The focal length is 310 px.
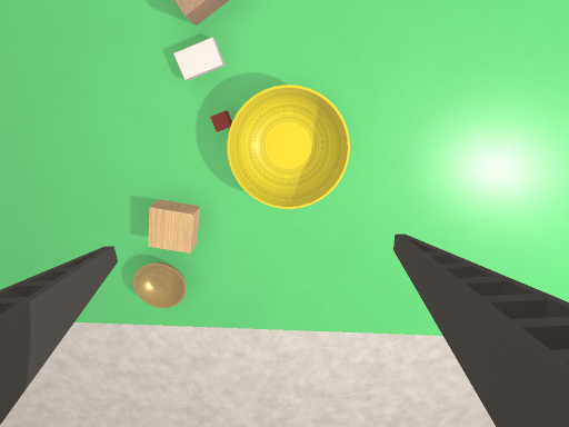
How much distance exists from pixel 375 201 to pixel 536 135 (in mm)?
232

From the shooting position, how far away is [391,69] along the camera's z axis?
1.329ft

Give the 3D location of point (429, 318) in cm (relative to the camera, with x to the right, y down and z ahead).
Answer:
(25.0, 18.1, 54.0)

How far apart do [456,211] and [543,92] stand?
0.186 metres

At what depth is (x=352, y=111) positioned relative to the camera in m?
0.424

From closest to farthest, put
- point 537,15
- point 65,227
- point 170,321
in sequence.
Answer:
point 537,15 < point 65,227 < point 170,321

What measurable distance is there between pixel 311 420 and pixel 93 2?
1963 millimetres

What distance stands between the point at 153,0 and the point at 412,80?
1.112ft

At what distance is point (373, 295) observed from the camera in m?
0.526

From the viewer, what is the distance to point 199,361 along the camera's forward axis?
1.580 m

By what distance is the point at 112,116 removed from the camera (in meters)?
0.431

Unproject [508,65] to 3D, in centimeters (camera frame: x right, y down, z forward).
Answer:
(28.6, -19.0, 40.1)

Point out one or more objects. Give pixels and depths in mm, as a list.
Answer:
- block (199, 59): 388 mm
- bowl (288, 147): 438 mm
- cube (221, 120): 410 mm

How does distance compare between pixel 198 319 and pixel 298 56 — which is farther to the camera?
pixel 198 319

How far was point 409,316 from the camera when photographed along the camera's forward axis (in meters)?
0.539

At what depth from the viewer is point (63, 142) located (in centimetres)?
44.4

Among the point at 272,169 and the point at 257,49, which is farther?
the point at 272,169

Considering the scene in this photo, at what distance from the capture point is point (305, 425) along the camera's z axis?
5.668 ft
